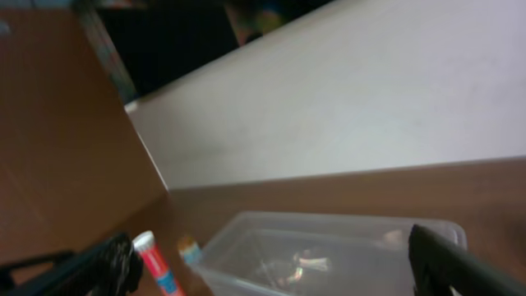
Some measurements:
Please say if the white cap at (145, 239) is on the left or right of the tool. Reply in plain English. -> For alignment with the white cap at (145, 239), the direction of travel is left.
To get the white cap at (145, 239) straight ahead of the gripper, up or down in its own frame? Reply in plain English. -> To aim directly at the white cap at (145, 239), the end effector must shift, in its own frame, down.
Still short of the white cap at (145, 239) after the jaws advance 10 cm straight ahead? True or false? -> true
